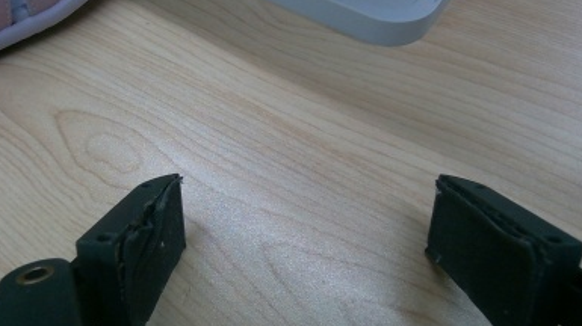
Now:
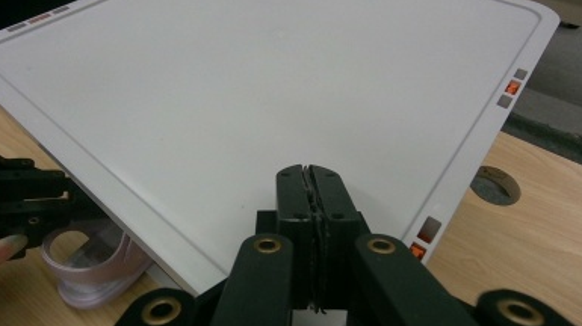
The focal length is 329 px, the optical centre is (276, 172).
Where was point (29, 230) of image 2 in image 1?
out of view
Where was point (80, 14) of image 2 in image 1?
out of view
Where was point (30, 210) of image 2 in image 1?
out of view
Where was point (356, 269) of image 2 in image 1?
on the gripper
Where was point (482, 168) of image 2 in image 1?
out of view
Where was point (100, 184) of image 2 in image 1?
moved
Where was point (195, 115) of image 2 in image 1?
out of view
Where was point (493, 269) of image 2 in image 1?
out of view
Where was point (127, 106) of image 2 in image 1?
out of view
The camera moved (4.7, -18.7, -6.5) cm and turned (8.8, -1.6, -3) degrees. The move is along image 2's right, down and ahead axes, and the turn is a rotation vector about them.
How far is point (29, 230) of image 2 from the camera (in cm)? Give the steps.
Same point in image 1: out of view, so can't triangulate
Depth ≈ 19.9 cm
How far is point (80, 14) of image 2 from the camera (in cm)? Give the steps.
Same point in image 1: out of view, so can't triangulate
Depth ≈ 19.6 cm
